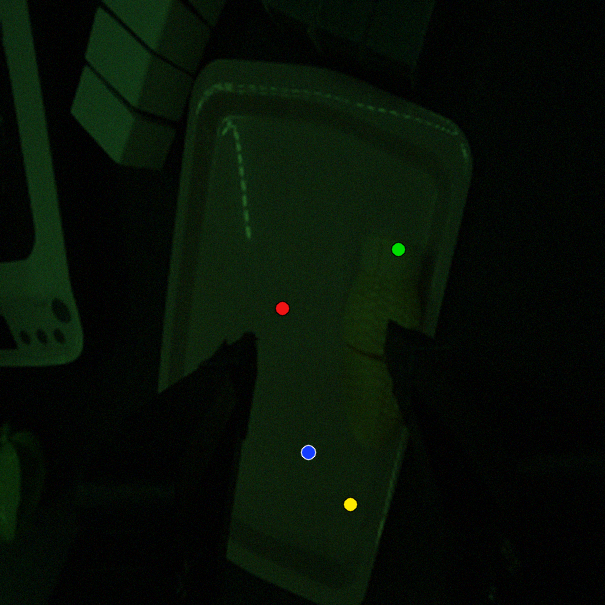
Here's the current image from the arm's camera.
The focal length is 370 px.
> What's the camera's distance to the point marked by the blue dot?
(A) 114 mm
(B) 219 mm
B
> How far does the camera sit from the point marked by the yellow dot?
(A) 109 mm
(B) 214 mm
B
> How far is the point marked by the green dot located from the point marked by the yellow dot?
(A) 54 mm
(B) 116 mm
B
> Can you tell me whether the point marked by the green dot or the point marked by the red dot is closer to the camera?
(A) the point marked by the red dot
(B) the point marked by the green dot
B
